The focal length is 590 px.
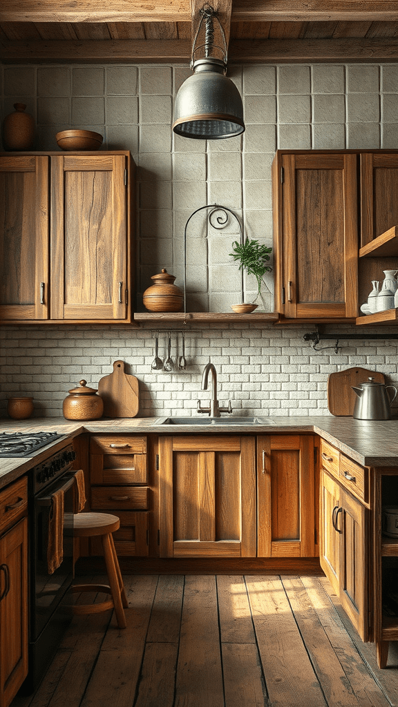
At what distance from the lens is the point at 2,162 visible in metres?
3.62

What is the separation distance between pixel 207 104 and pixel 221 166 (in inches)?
67.9

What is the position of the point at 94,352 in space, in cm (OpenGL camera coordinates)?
(-71, 1, -399)

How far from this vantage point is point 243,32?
3830 mm

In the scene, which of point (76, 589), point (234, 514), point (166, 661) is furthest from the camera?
point (234, 514)

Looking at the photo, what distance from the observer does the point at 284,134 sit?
13.1ft

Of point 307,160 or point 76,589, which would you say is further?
point 307,160

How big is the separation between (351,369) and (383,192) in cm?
116

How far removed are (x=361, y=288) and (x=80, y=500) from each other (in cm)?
208

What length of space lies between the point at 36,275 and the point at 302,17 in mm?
2224

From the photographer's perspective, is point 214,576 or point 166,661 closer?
point 166,661

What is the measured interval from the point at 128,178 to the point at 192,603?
97.6 inches

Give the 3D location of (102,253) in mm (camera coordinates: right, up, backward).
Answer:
(-593, 614, -3605)

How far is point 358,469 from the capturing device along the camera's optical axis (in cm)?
241

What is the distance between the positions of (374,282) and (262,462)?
1247 mm

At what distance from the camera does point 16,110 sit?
3820mm

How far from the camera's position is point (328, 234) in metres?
3.60

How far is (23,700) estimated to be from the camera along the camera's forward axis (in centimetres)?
213

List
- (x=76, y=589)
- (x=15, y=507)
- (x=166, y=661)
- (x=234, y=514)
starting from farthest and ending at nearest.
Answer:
1. (x=234, y=514)
2. (x=76, y=589)
3. (x=166, y=661)
4. (x=15, y=507)

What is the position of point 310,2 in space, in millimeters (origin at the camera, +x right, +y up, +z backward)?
(649, 2044, -3410)

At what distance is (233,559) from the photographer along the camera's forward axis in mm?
3434

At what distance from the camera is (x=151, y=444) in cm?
342
